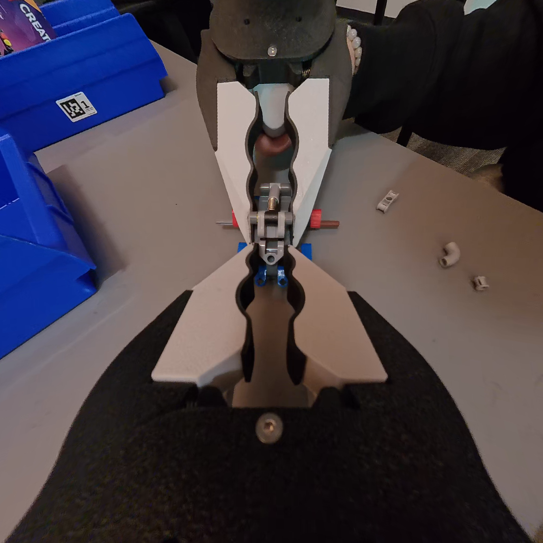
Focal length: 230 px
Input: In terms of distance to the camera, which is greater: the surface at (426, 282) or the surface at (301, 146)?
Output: The surface at (426, 282)
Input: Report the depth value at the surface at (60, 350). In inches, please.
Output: 6.8 in
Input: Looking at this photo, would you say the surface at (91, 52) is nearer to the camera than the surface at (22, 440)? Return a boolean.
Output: False
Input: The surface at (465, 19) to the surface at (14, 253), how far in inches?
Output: 15.0 in
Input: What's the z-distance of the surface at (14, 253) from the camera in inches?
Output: 5.1 in
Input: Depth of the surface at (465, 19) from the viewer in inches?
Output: 7.7 in
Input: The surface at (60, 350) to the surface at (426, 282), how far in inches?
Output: 11.0 in
